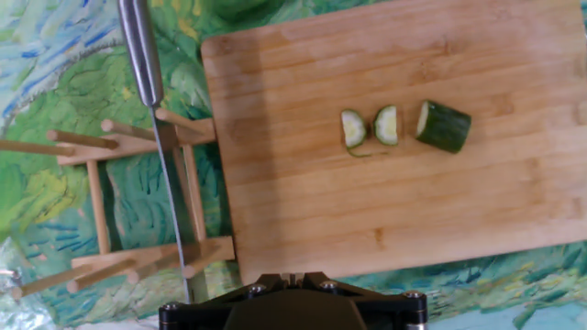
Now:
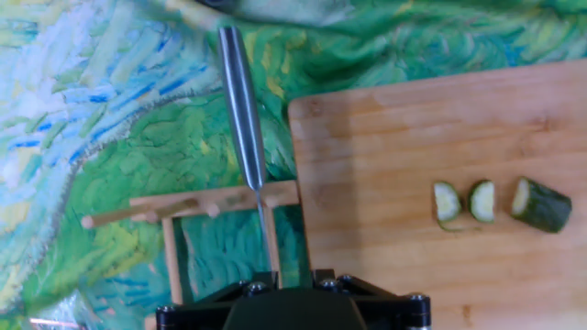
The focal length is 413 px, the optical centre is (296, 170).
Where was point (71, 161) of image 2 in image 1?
[5, 114]
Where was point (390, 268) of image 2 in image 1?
[304, 196]
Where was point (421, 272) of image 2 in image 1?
[334, 199]
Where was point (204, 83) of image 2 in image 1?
hidden
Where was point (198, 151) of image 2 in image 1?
[121, 97]
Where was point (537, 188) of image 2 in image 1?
[435, 107]
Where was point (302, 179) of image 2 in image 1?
[216, 115]
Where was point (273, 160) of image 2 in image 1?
[193, 102]
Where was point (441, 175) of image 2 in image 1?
[348, 103]
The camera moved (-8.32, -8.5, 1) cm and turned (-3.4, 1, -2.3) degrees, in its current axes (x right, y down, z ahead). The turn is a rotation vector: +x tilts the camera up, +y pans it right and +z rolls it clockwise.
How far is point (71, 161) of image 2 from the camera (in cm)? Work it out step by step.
Same point in image 1: (5, 114)
Lens distortion: small
With the camera's turn undone = (5, 114) rotated by (3.4, -1, 2.3) degrees = (-6, 76)
Parallax in y = 76 − 161 = -85 px
Pixels from centre = 76 − 170 = -94 px
Depth = (focal length × move down − pixels from centre × move ahead) ÷ parallax = (413 × (-8.5) − (-94) × 1) ÷ (-85) = (-3510.5 − (-94)) ÷ (-85) = -3416.5 ÷ (-85) = 40.2 cm
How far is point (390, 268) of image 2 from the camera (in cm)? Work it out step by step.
Same point in image 1: (304, 196)
Lens distortion: small
With the camera's turn undone = (304, 196) rotated by (3.4, -1, 2.3) degrees = (296, 172)
Parallax in y = 172 − 268 = -96 px
Pixels from centre = 172 − 170 = 2 px
Depth = (focal length × move down − pixels from centre × move ahead) ÷ parallax = (413 × (-8.5) − 2 × 1) ÷ (-96) = (-3510.5 − 2) ÷ (-96) = -3512.5 ÷ (-96) = 36.6 cm
